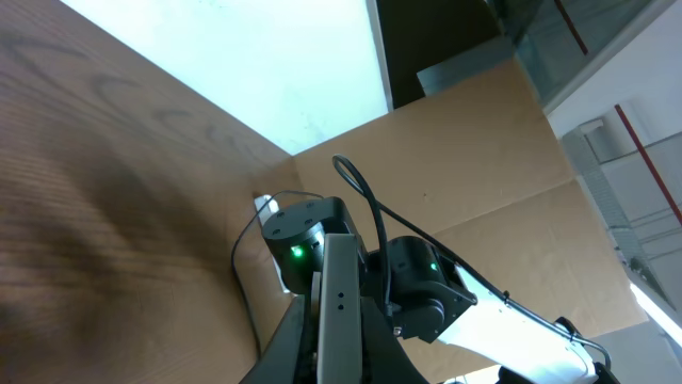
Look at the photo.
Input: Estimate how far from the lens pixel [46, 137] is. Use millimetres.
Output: 318 mm.
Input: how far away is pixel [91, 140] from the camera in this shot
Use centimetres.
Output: 36.7 cm.
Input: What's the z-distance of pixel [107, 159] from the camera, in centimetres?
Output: 37.9 cm.
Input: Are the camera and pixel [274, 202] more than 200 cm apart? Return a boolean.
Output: False
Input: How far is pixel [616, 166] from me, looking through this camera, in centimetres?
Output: 263.2 cm.
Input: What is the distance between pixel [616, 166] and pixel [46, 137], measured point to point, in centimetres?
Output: 331.5 cm.
